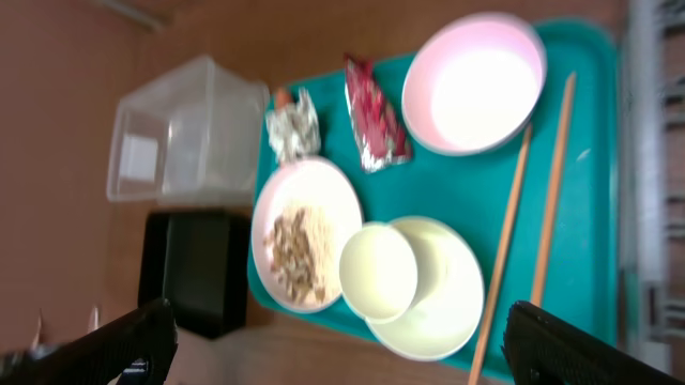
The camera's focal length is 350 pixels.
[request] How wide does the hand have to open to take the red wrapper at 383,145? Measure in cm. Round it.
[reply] Roughly 5 centimetres.
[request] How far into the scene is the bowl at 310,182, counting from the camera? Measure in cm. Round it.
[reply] It's 43 centimetres away.
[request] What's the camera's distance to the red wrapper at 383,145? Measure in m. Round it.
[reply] About 0.35 metres.
